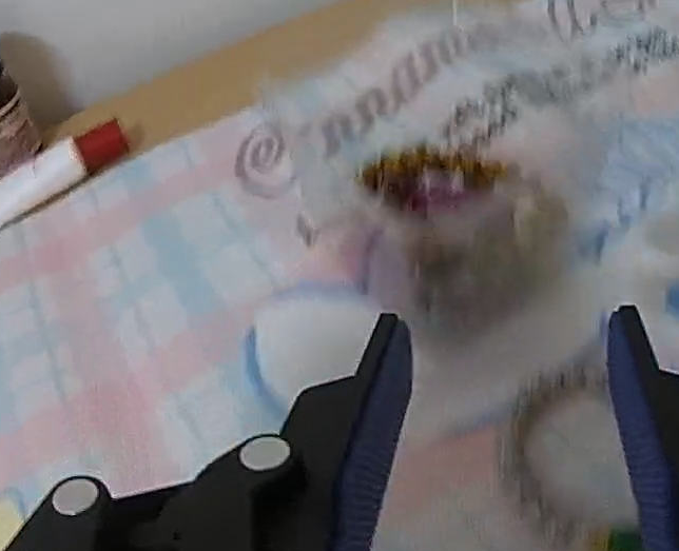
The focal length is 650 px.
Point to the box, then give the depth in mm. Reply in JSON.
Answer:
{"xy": [467, 229], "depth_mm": 218}

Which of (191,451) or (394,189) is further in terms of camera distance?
(394,189)

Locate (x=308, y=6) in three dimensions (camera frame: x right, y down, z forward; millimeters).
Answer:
(-26, -170, 395)

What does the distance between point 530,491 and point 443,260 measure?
0.080 metres

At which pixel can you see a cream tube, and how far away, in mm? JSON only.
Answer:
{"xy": [35, 187], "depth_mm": 286}

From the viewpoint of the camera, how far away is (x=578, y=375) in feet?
0.639

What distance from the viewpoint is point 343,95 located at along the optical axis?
31.1 centimetres

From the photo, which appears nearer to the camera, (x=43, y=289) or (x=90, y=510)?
(x=90, y=510)

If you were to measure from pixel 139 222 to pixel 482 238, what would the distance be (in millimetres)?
146

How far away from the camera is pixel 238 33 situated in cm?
38.4

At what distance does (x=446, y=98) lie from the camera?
288mm

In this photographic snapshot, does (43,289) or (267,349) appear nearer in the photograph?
(267,349)

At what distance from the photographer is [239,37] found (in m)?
0.385

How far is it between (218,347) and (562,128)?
167mm

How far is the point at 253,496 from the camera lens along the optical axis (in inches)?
3.09

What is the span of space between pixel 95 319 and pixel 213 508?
0.180m

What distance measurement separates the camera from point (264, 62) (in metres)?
0.348

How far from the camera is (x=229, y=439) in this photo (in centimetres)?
20.0

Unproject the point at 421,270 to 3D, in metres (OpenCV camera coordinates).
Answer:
(0.026, -0.002, 0.210)
